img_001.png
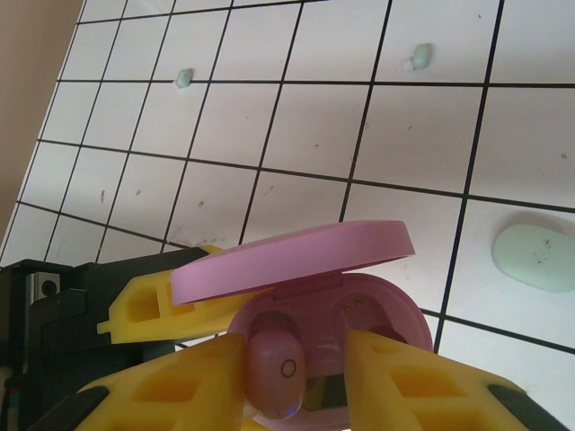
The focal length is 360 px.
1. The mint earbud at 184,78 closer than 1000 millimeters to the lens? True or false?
true
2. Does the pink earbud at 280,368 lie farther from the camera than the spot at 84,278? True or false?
false
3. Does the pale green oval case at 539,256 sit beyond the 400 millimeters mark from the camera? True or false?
false
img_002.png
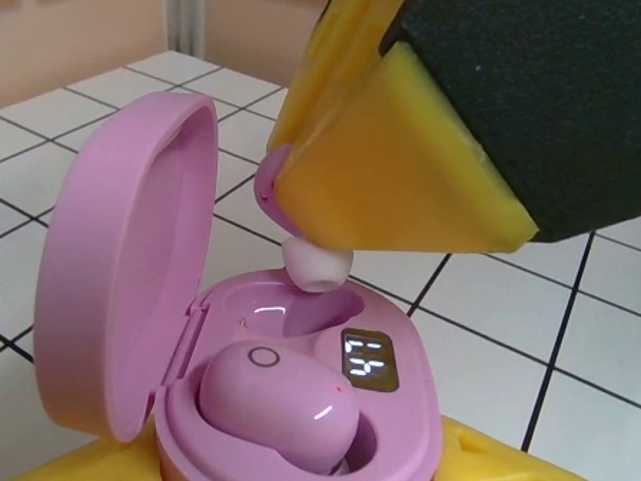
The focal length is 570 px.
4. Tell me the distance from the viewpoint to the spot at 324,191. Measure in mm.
87 millimeters
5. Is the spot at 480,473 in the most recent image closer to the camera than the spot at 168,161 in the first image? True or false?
true
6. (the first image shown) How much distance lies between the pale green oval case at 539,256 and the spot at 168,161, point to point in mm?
383 millimeters
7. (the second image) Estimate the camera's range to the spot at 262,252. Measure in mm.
457 millimeters
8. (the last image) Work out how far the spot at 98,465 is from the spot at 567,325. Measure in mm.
424 millimeters
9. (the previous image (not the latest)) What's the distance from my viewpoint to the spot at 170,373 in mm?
70 millimeters
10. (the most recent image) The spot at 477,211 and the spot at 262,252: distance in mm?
386 millimeters
